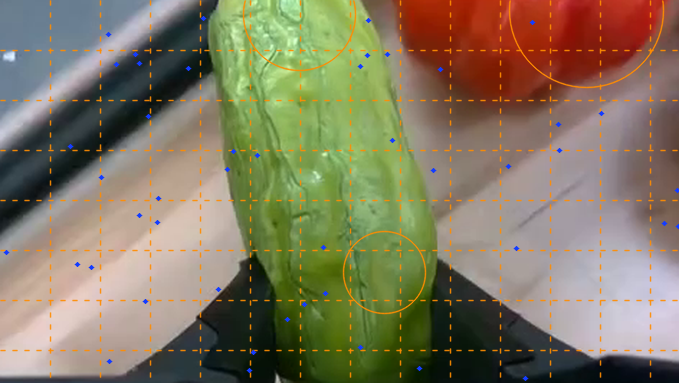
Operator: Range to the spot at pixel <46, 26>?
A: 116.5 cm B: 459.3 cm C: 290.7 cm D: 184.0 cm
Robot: A
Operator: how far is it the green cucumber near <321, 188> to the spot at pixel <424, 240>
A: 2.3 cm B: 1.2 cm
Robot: A
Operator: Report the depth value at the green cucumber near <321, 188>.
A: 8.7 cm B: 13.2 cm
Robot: A
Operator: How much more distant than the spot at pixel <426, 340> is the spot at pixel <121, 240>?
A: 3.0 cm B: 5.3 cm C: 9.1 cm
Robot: C
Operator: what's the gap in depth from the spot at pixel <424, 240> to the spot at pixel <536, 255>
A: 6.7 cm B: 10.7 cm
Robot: A
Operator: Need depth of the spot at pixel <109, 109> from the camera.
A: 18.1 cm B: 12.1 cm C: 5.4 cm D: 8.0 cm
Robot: A
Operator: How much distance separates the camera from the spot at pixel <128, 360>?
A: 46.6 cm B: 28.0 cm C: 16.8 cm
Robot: C
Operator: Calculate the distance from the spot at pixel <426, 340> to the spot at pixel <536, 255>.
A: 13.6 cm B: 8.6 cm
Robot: B
